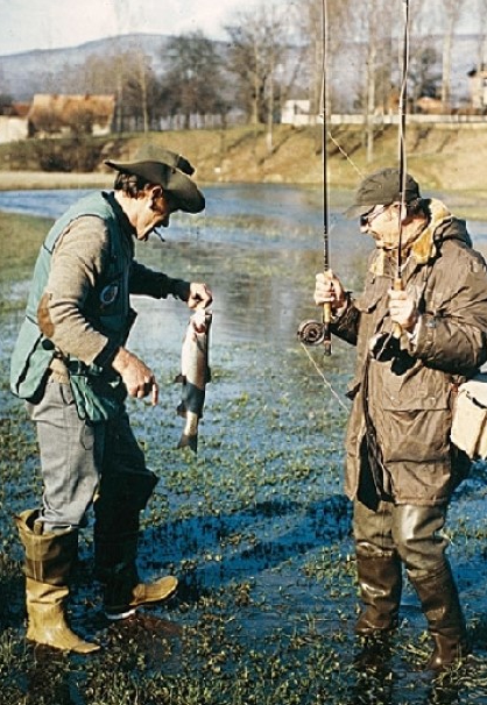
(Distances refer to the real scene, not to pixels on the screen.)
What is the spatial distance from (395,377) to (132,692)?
1.75 meters

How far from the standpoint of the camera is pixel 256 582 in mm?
5934

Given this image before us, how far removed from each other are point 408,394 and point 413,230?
72 cm

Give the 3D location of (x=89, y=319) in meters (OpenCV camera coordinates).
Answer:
(-0.69, -0.15, 4.84)

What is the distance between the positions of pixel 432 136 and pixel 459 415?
6694 cm

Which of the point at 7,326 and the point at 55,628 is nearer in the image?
the point at 55,628

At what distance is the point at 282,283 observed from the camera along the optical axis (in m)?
19.8

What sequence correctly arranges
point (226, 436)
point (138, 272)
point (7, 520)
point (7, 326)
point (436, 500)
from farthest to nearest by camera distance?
point (7, 326), point (226, 436), point (7, 520), point (138, 272), point (436, 500)

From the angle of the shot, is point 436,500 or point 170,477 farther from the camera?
point 170,477

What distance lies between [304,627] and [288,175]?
62664 mm

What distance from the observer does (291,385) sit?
11047 mm

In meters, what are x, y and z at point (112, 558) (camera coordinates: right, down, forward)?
(-0.67, 1.06, 5.48)

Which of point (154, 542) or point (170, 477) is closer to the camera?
point (154, 542)

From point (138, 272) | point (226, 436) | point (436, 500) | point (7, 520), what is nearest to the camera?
point (436, 500)

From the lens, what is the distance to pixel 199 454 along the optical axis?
8.35 metres

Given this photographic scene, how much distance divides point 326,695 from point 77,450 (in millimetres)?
1548

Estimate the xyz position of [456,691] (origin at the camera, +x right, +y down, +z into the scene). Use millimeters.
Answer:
(936, 1496, 4708)

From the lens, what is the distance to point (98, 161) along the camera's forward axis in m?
77.1

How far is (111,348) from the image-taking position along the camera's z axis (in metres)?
4.68

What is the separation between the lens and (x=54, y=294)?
4.61 m

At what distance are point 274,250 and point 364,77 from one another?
5277 centimetres

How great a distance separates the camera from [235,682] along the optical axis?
4.66m

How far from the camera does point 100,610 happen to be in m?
5.50
